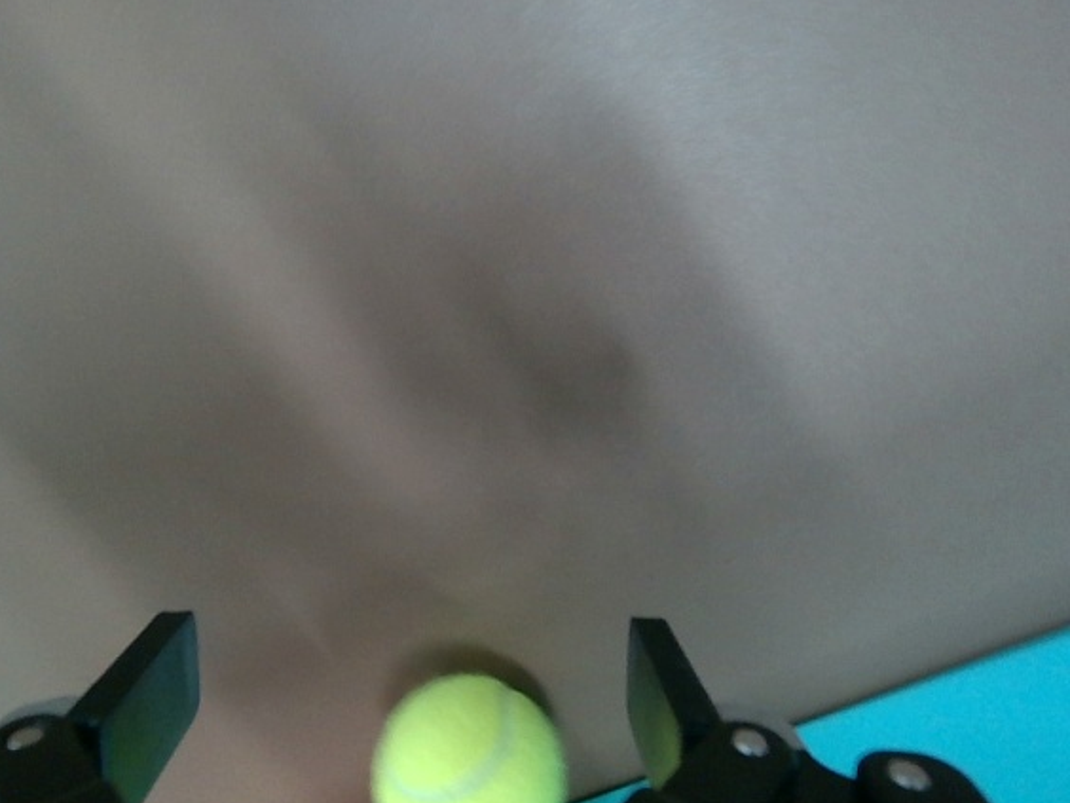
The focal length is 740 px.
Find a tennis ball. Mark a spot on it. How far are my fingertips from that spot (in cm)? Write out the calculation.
Where the fingertips would meet: pixel (419, 634), depth ≈ 16.4 cm
Tennis ball: pixel (467, 748), depth ≈ 24.4 cm
Forward = object depth - fingertip depth = 24.4 - 16.4 = 8.0 cm
Right of the fingertips ≈ 1.1 cm
Down from the fingertips ≈ 6.8 cm
Straight-line distance = √(forward² + right² + down²) = √(8.0² + 1.1² + 6.8²) = 10.6 cm
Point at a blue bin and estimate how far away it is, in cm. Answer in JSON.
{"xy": [995, 695], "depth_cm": 25.4}
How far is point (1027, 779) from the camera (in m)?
0.261
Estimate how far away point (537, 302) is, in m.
0.242
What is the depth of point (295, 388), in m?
0.264
